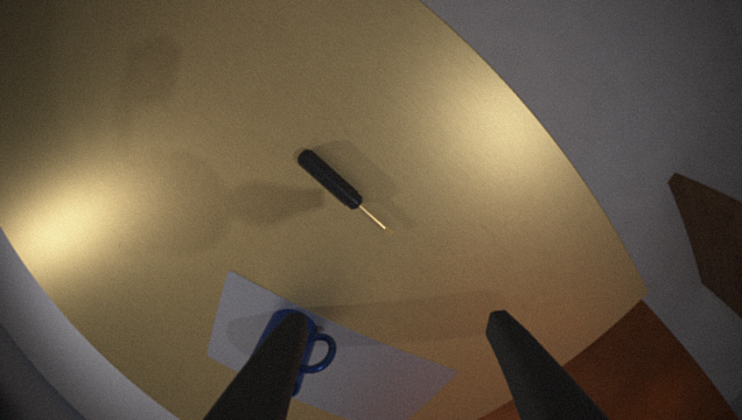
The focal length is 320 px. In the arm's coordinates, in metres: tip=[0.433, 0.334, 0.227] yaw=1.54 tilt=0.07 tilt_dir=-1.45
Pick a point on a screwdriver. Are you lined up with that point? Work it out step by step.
Screwdriver: pixel (335, 185)
Going straight down, the gripper lands at: (399, 187)
Error right in the image ~ -0.063 m
Error up in the image ~ 0.007 m
Image right, in the arm's axes = (cos(yaw), sin(yaw)) = (cos(1.54), sin(1.54)) = (0.031, 1.000)
Image up, in the arm's axes = (-sin(yaw), cos(yaw)) = (-1.000, 0.031)
Move = error right * image right + error up * image up = -0.063 * (0.031, 1.000) + 0.007 * (-1.000, 0.031) = (-0.009, -0.063) m
Target = tip + move = (0.433, 0.334) + (-0.009, -0.063) = (0.424, 0.271) m
Distance to move = sqrt((-0.009)**2 + (-0.063)**2) = 0.064 m
Lined up (within 0.02 m)? 0.064 >= 0.02, so no
